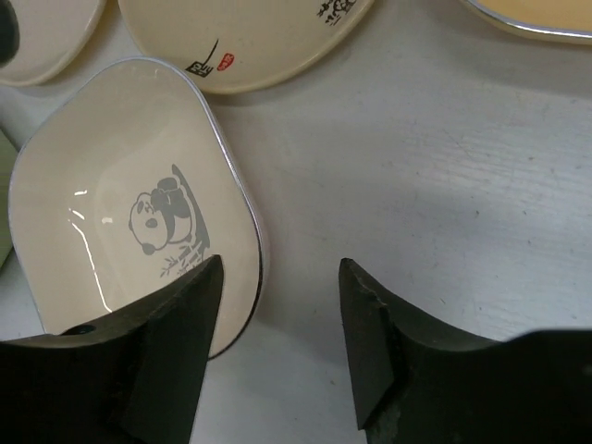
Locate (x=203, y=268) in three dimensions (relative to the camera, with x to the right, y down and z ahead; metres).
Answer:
(-0.033, 0.014, 0.128)

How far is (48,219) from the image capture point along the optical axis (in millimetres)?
214

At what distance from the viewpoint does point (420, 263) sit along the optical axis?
0.15 metres

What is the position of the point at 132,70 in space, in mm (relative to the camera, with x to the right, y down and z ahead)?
(-77, -74, 170)

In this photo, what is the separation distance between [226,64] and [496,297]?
0.527 ft

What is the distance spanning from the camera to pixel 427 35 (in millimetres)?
147

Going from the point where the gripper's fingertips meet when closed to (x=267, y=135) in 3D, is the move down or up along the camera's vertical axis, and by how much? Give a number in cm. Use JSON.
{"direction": "up", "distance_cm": 6.1}

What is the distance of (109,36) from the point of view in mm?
211

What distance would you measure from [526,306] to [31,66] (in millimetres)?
310

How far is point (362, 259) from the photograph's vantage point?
161 mm

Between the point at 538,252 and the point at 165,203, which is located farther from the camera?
the point at 165,203

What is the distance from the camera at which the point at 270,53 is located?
0.556 ft

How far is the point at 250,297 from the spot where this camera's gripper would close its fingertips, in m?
0.04

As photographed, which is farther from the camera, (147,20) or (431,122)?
(147,20)

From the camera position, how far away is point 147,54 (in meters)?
0.18

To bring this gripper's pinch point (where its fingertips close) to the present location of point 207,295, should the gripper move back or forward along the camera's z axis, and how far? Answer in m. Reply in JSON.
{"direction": "back", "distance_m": 0.023}

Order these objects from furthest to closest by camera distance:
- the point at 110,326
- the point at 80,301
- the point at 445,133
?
1. the point at 80,301
2. the point at 445,133
3. the point at 110,326

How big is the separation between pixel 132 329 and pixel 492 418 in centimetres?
6.5

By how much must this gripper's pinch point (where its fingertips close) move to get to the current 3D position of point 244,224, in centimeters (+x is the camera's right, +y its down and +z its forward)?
(-2.0, -1.8, 3.4)

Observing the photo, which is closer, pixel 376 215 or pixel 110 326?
pixel 110 326

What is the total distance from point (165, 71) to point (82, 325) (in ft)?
0.41

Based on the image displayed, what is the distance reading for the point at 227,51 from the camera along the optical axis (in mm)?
179

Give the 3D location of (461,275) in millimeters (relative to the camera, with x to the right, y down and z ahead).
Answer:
(67, 19, 146)

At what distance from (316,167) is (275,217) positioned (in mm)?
31

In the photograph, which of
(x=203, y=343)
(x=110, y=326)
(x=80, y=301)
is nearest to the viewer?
(x=110, y=326)

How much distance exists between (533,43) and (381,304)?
116 millimetres

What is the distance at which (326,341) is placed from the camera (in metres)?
0.17
